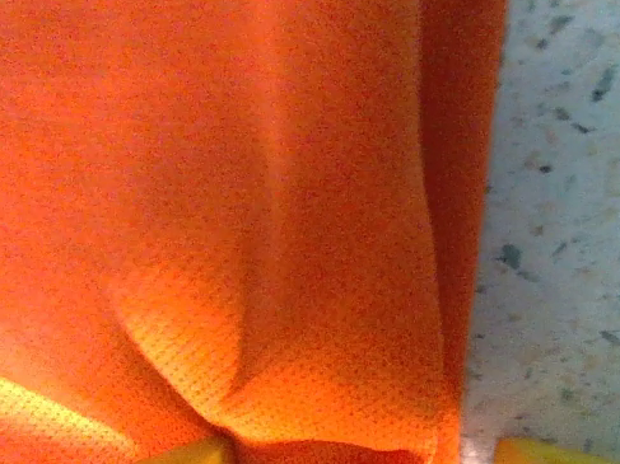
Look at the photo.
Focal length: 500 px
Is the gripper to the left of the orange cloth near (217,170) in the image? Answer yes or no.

no

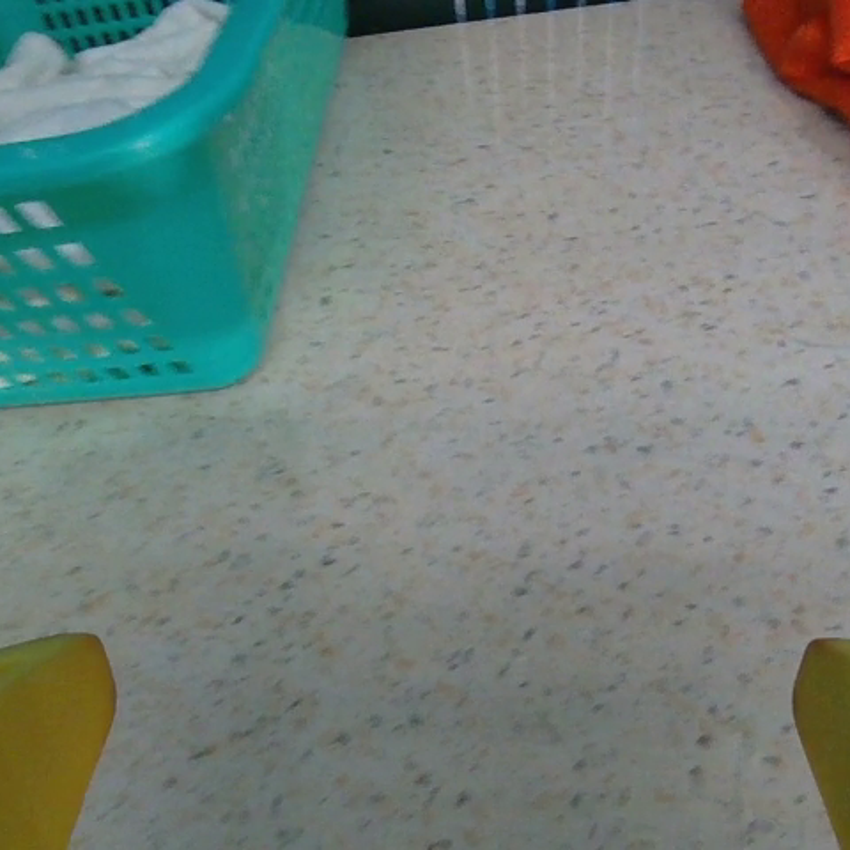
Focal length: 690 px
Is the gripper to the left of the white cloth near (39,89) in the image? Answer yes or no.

no

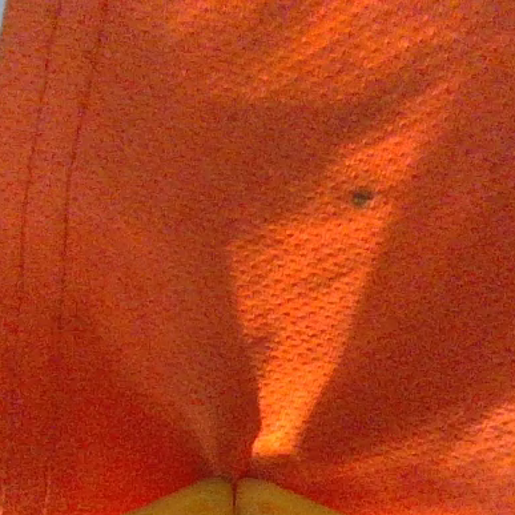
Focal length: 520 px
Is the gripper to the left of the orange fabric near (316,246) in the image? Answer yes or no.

yes

